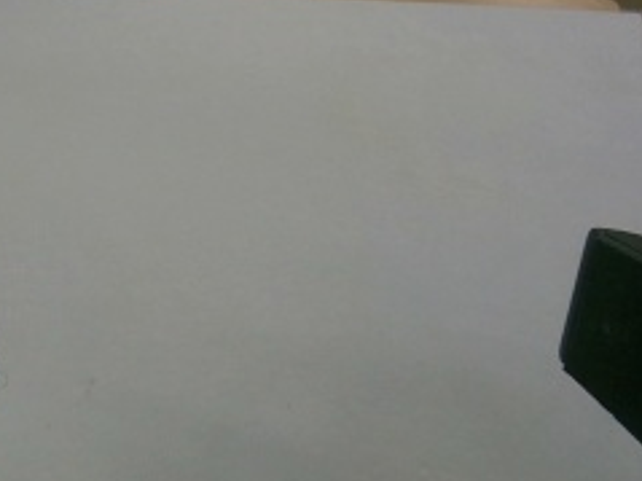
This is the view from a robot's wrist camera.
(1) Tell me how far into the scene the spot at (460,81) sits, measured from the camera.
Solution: Around 0.308 metres.
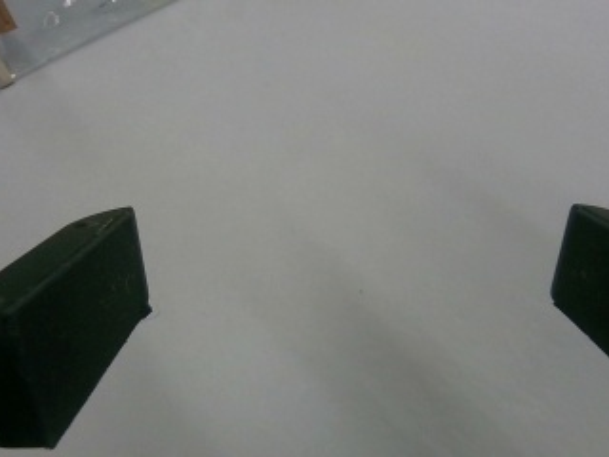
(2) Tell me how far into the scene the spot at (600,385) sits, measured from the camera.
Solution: Around 0.146 metres.
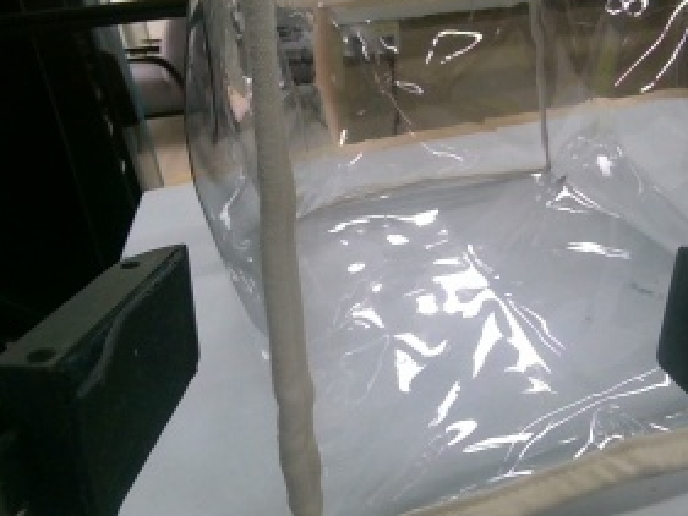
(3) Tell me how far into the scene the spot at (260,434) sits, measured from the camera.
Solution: Around 0.208 metres.
